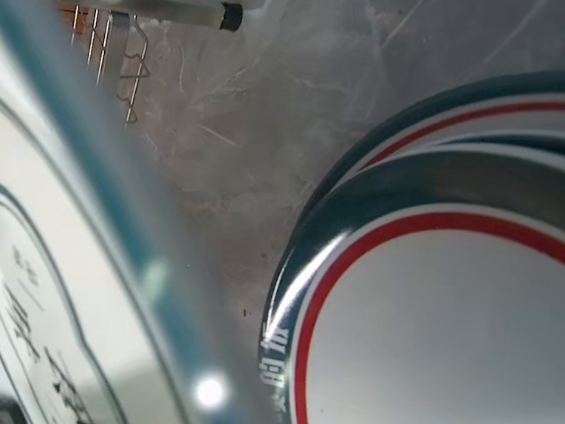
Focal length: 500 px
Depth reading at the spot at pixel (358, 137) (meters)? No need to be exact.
The distance between the camera and the spot at pixel (358, 137) comes out to 0.25 m.
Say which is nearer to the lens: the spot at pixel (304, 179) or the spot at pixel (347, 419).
Of the spot at pixel (347, 419) and the spot at pixel (304, 179), the one nearer the lens is the spot at pixel (347, 419).
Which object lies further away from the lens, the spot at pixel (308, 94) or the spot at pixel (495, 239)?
Seen from the camera, of the spot at pixel (308, 94) and the spot at pixel (495, 239) the further one is the spot at pixel (308, 94).
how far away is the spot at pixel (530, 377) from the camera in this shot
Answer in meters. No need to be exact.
In camera coordinates, the spot at pixel (530, 377) has a depth of 0.15 m.
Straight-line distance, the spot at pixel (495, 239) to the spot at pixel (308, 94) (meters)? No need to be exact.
Taking depth into account, the spot at pixel (495, 239) and the spot at pixel (308, 94) are 0.14 m apart.
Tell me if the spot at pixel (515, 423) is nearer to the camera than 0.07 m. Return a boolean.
false
